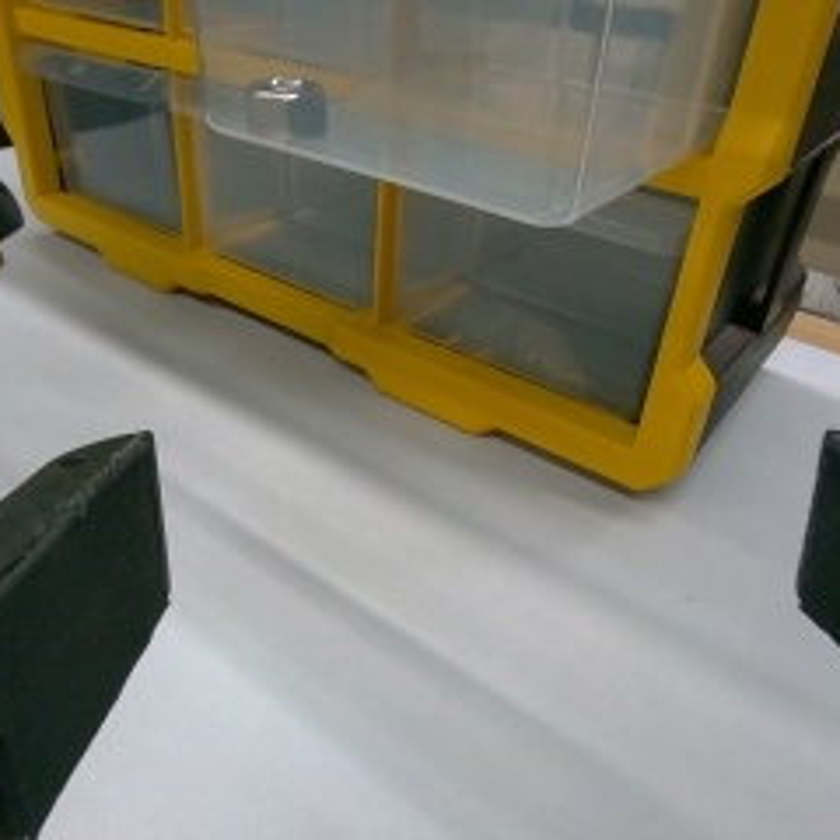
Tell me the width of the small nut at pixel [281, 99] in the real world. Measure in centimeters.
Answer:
1.4 cm
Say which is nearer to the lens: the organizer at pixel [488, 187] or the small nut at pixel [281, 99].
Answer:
the organizer
